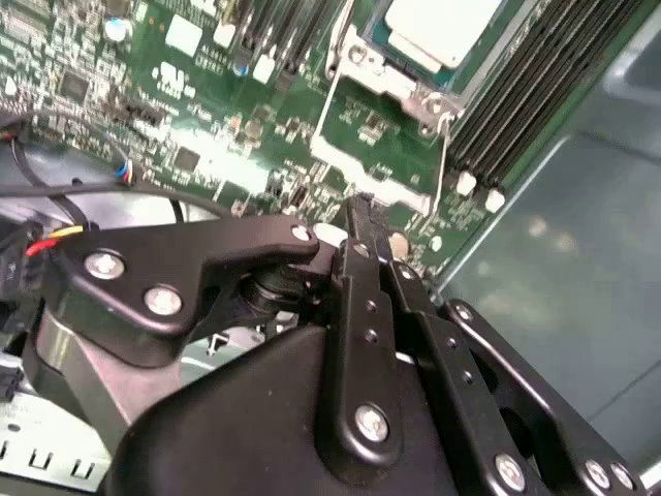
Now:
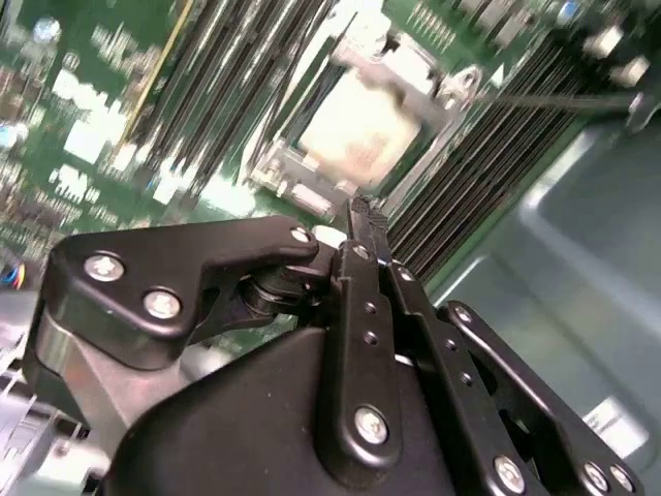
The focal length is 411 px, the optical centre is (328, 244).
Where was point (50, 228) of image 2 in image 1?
[153, 125]
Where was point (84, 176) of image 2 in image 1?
[181, 73]
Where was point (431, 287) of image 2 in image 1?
[512, 177]
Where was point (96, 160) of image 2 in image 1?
[194, 53]
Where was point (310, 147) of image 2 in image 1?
[393, 27]
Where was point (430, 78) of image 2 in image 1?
out of view
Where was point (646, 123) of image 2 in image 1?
out of view
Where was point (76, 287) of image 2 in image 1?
on the gripper
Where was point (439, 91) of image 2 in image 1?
out of view
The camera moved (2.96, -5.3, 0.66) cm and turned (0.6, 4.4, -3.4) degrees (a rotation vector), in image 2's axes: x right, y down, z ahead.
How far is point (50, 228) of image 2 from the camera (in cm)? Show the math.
Match in image 1: (153, 125)
Lens distortion: small
With the camera's turn undone = (153, 125) rotated by (-0.6, -4.4, 3.4) degrees = (123, 114)
Parallax in y = 114 − 228 = -114 px
Pixels from centre = 114 − 244 = -130 px
Depth = (focal length × move down − pixels from centre × move ahead) / parallax = (411 × (-5.3) − (-130) × 0.66) / (-114) = (-2178.3 − (-85.8)) / (-114) = -2092.5 / (-114) = 18.4 cm
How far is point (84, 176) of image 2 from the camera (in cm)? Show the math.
Match in image 1: (181, 73)
Lens distortion: small
With the camera's turn undone = (181, 73) rotated by (-0.6, -4.4, 3.4) degrees = (156, 63)
Parallax in y = 63 − 176 = -113 px
Pixels from centre = 63 − 244 = -181 px
Depth = (focal length × move down − pixels from centre × move ahead) / parallax = (411 × (-5.3) − (-181) × 0.66) / (-113) = (-2178.3 − (-119.46)) / (-113) = -2058.84 / (-113) = 18.2 cm
